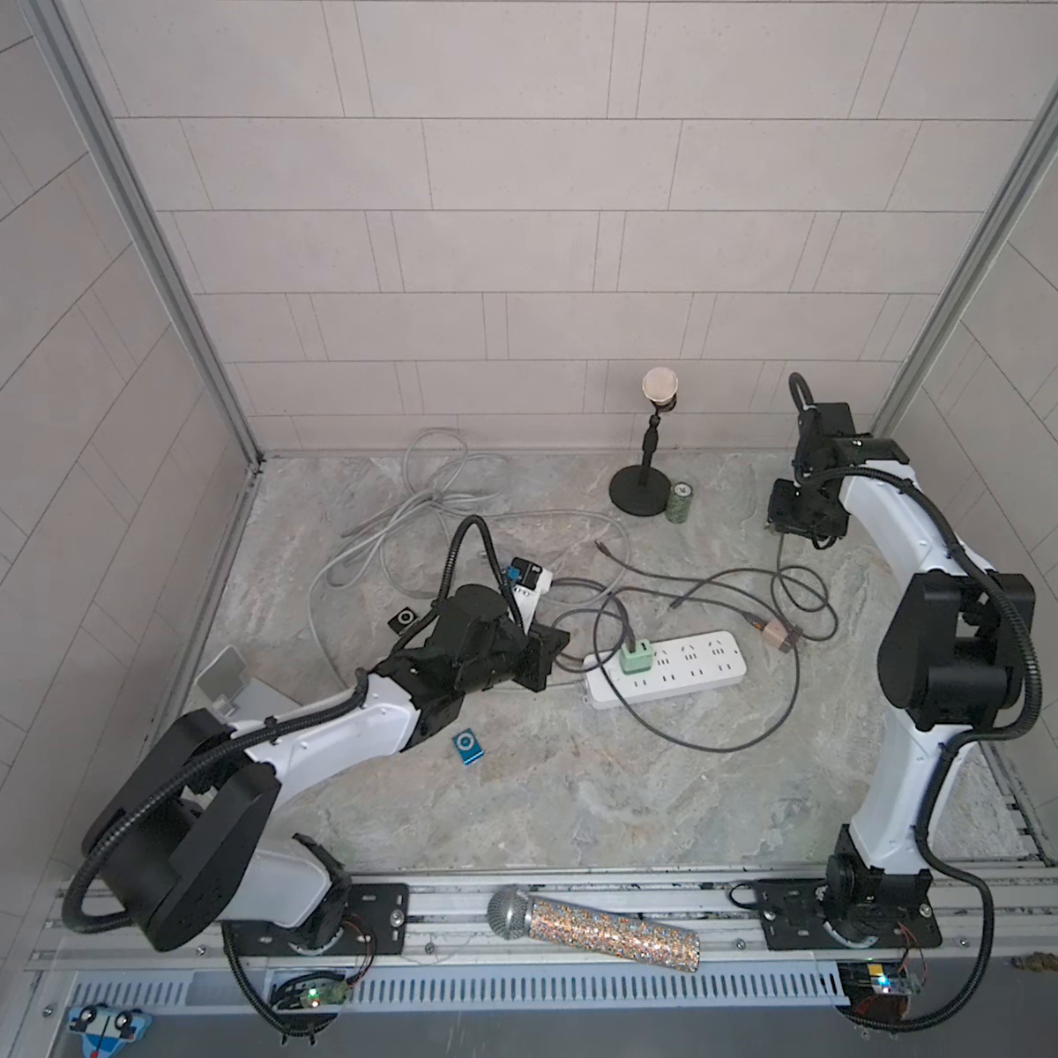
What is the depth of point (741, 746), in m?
0.866
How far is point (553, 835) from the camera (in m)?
0.800
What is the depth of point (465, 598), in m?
0.666
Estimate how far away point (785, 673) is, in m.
0.935
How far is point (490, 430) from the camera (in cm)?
121.9
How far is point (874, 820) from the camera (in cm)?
64.5
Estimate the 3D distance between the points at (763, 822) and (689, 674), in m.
0.199
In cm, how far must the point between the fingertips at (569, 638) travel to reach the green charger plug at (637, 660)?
11.2
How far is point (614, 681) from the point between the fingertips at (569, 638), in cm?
11.5
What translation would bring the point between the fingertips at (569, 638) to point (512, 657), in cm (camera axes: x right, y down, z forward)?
-7.0, 0.0, -10.1
